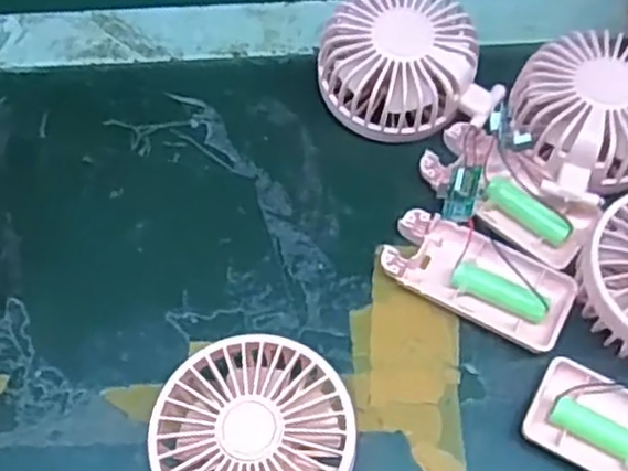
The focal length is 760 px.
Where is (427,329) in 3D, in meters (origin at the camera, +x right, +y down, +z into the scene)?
(0.058, 0.048, 0.384)

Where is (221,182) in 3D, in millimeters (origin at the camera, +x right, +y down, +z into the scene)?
(-52, -29, 423)

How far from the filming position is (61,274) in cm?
39.6

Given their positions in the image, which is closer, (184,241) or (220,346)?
(220,346)

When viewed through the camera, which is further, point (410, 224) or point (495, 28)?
point (495, 28)

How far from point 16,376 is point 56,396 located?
0.023 m

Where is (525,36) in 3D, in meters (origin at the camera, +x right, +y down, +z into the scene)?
(0.127, -0.118, 0.461)

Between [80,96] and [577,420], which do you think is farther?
[80,96]

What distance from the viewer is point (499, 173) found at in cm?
40.9

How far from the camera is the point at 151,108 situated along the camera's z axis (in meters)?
0.445

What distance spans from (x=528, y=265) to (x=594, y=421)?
8.3cm

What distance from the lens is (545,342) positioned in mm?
371

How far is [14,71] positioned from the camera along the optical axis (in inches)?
17.91

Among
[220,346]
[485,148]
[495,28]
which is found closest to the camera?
[220,346]

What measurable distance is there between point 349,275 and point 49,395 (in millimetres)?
163

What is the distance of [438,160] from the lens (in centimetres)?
41.5

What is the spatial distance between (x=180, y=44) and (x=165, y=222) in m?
0.118

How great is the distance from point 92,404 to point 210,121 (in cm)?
17.4

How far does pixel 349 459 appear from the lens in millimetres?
307

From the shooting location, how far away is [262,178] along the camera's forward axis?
0.425 metres

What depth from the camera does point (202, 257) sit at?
0.401m

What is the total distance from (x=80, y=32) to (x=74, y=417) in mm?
238

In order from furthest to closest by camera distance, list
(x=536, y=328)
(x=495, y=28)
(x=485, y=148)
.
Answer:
(x=495, y=28), (x=485, y=148), (x=536, y=328)
